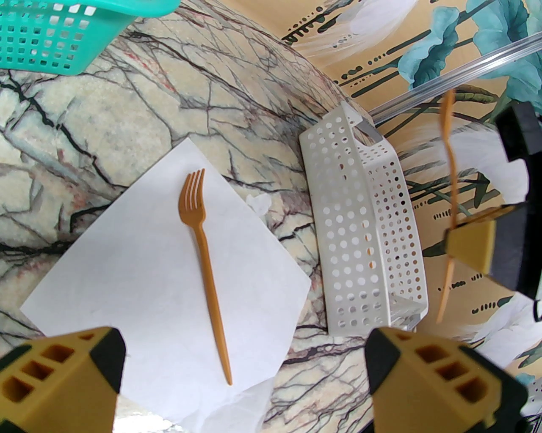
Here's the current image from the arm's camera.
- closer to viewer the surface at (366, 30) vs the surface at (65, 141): surface at (65, 141)
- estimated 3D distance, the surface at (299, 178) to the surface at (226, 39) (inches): 8.8
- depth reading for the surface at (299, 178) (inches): 13.7
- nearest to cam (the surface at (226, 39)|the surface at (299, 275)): surface at (299, 275)
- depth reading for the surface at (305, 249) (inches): 12.4
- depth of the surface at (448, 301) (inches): 21.3
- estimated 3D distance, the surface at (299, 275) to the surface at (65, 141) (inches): 9.9
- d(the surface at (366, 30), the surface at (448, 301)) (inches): 26.8
